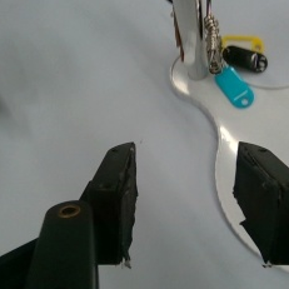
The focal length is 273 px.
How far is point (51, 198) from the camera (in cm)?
29.1
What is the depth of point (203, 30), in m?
0.214
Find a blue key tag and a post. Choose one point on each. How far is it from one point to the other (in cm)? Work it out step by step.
Blue key tag: at (235, 87), depth ≈ 26.5 cm
Post: at (189, 31), depth ≈ 20.9 cm
Difference across the image ≈ 5.9 cm
Depth difference = 26.5 − 20.9 = 5.6 cm
Total distance = √(difference across the image² + depth difference²) = √(5.9² + 5.6²) = 8.1 cm
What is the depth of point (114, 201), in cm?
7.2
